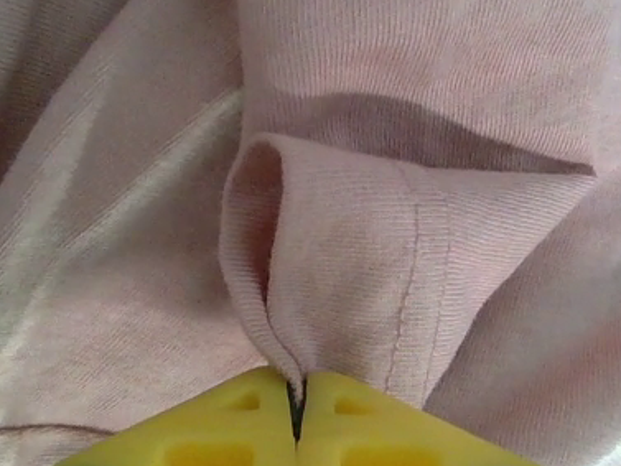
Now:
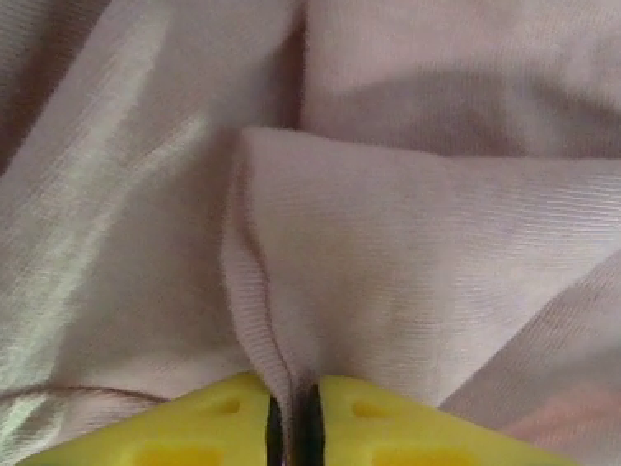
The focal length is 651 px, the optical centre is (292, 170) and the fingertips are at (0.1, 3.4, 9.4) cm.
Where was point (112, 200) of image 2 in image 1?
[49, 273]
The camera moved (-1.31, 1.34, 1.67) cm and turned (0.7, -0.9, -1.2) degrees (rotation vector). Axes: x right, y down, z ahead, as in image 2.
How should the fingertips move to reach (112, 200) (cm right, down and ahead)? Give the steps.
Match in image 1: (49, 273)
Lens distortion: small
With the camera's turn undone = (49, 273) rotated by (-0.7, 0.9, 1.2) degrees = (58, 276)
Shift in y = 276 - 200 = 76 px
Pixels from centre = 276 - 170 = 106 px
Depth = (focal length * move down - pixels from centre * move ahead) / shift = (651 * 1.34 - 106 * 1.67) / 76 = (872.34 - 177.02) / 76 = 695.32 / 76 = 9.1 cm
Right of the camera = (x - centre x) * depth / focal length = (112 - 292) * 9.1 / 651 = -2.5 cm
Down from the camera = (y - centre y) * depth / focal length = (200 - 170) * 9.1 / 651 = 0.4 cm
Offset = (right, down, depth) - fingertips = (-2.5, 0.4, 9.1) - (0.1, 3.4, 9.4) = (-2.6, -3.0, -0.3) cm
Between the fingers? no
